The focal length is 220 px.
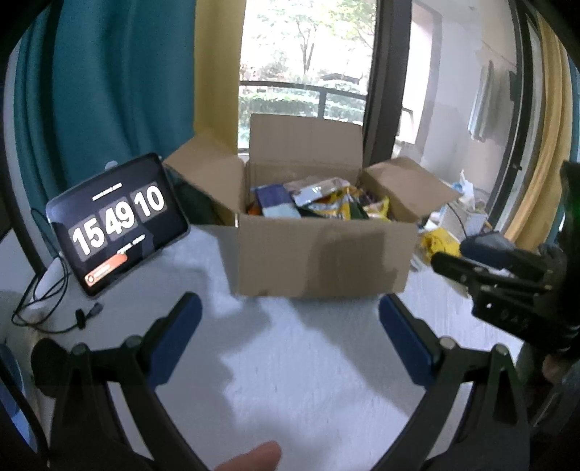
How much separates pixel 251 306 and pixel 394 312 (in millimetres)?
245

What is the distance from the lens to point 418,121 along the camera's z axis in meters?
1.567

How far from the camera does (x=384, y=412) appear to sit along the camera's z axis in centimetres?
18.2

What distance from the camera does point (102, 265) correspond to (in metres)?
0.266

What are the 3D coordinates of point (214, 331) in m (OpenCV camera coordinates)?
(-0.097, 0.128, 0.262)

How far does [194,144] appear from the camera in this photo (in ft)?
0.964

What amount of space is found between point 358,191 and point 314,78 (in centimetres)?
159.9

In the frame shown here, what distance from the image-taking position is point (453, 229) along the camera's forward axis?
1.464 feet

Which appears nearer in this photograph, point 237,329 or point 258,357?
point 258,357

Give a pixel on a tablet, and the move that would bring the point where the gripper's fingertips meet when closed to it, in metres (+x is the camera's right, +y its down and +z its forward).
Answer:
(116,221), offset (-0.288, -0.056, 0.161)

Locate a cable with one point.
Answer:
(57, 332)

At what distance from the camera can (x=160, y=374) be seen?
0.205 ft

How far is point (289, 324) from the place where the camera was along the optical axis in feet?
0.939

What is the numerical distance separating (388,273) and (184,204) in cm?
39.4

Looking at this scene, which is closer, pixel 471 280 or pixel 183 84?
pixel 471 280

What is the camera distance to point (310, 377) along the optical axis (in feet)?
0.736

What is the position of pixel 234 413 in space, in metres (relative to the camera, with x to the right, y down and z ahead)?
(-0.058, 0.194, 0.177)

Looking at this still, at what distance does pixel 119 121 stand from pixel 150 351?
1.314 ft

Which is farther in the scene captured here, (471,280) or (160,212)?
(160,212)

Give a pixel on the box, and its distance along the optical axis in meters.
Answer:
[319,261], 0.281 meters
